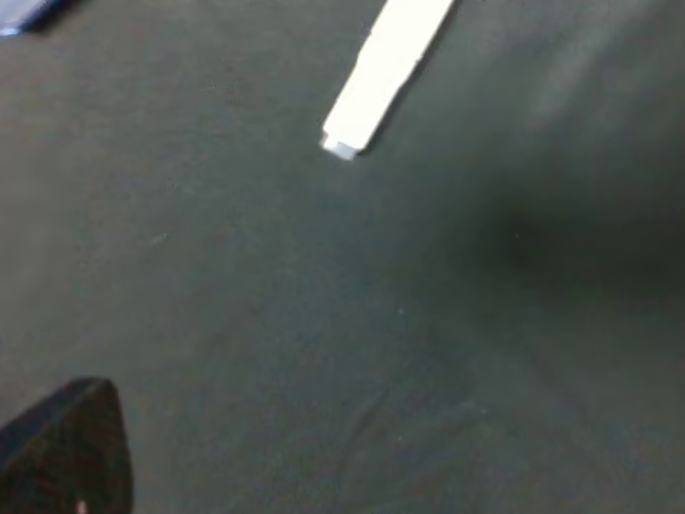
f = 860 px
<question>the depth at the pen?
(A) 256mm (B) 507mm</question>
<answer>(A) 256mm</answer>
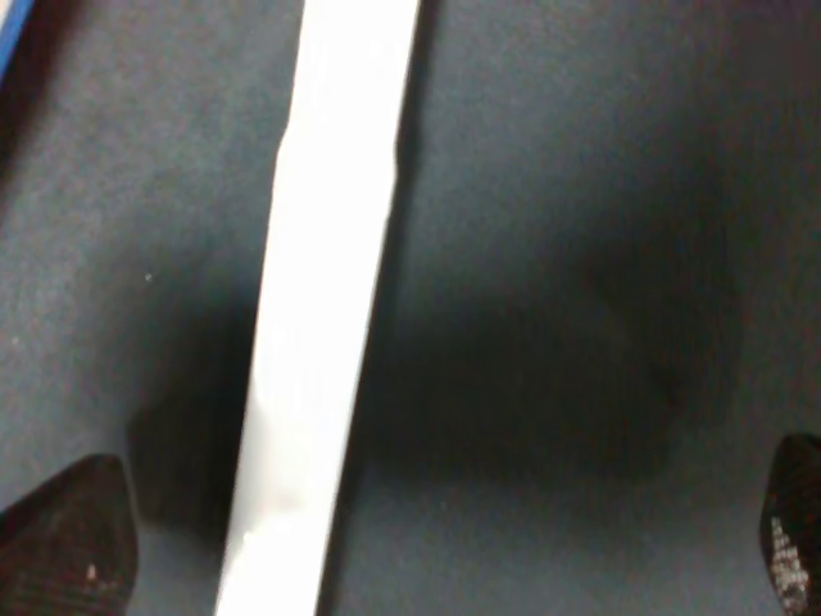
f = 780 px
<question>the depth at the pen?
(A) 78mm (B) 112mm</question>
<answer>(B) 112mm</answer>
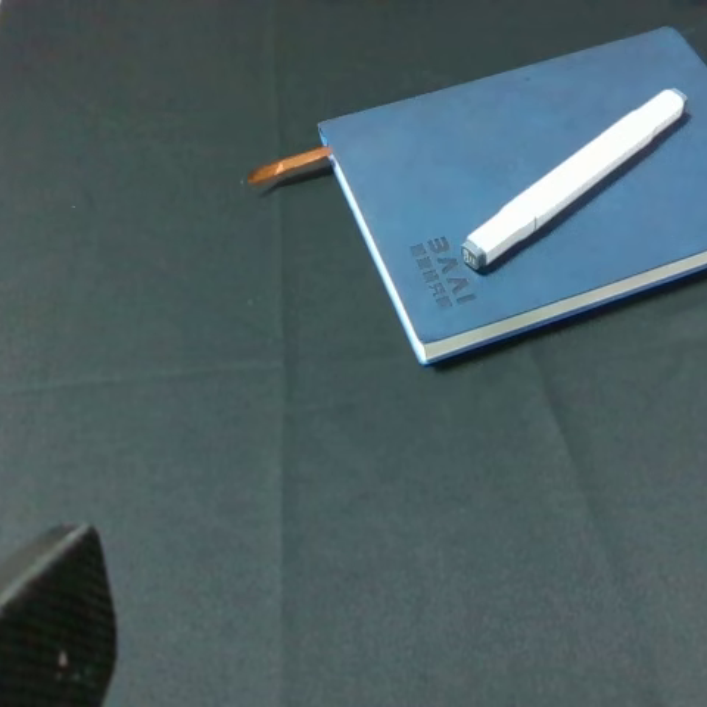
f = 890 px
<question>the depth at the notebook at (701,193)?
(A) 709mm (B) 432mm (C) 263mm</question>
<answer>(B) 432mm</answer>
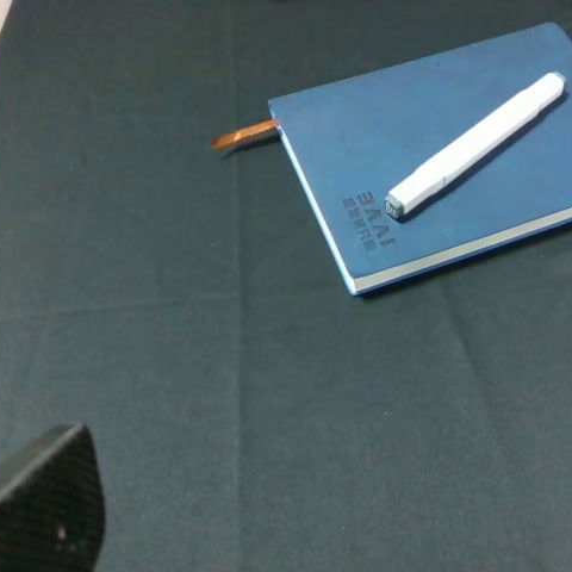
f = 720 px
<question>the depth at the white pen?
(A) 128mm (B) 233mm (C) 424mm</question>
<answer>(C) 424mm</answer>
